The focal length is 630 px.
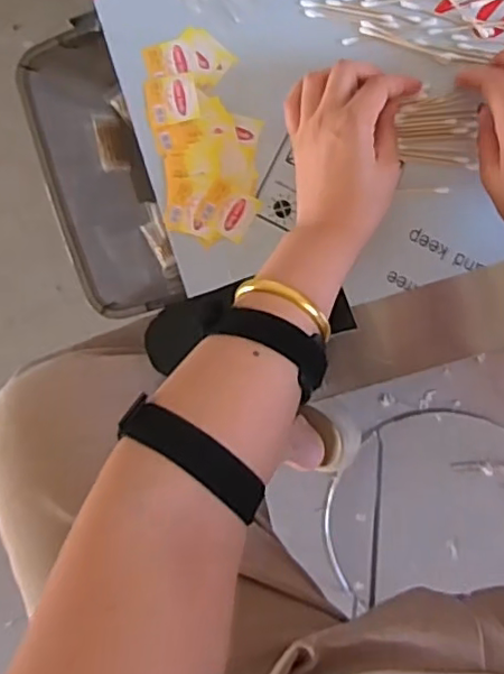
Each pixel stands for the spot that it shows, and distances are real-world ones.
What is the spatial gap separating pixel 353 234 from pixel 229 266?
133 millimetres

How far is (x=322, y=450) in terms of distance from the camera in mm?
888

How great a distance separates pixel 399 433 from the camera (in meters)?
0.97

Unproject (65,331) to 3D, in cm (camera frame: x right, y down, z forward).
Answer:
(-28.3, -2.4, 107.0)

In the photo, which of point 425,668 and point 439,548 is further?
point 439,548

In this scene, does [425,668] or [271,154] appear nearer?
[425,668]

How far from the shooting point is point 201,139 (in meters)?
0.49

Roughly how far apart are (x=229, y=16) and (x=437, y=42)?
164 millimetres

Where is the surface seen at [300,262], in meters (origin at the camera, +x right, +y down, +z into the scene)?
(0.032, -0.050, 0.405)

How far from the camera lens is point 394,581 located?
1022 millimetres

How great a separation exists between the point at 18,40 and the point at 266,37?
66.0 cm

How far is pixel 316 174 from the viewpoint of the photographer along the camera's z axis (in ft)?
1.41

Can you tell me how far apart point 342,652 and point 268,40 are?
42.1 cm

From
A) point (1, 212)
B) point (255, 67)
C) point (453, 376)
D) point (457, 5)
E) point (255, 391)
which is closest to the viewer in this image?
point (255, 391)

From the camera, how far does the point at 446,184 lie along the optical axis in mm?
458

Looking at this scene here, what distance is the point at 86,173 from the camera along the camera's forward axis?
3.058ft

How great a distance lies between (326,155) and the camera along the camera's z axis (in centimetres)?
41.6

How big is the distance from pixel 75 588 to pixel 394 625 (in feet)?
0.74

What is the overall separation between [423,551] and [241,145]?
2.437 feet

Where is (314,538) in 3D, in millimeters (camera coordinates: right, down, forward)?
(102, 282, 1026)

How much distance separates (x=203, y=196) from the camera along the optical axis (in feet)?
1.66

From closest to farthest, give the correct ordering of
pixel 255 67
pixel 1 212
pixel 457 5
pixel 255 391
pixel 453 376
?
pixel 255 391
pixel 457 5
pixel 255 67
pixel 453 376
pixel 1 212

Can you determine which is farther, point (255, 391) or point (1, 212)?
point (1, 212)
